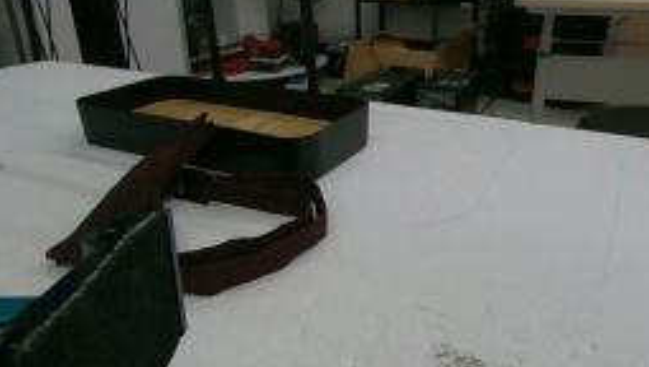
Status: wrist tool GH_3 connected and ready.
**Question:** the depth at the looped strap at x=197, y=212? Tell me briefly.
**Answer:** Its depth is about 0.30 meters.

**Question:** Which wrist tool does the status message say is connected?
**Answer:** Wrist tool GH_3

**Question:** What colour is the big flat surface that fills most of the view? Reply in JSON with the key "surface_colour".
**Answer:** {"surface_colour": "white"}

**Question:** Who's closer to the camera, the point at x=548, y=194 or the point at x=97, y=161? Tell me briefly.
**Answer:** It looks like the point at x=548, y=194 is nearer.

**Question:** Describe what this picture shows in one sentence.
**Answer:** A dark red fabric strap lies in a loop on a white table in front of a black tray with a wood-coloured bottom, with a cluttered room behind and a dark grey gripper part at the lower left.

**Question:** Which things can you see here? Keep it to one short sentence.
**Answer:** I can see a dark red looped fabric strap, a black tray, a white table, part of a gripper, and cardboard and other clutter in the background.

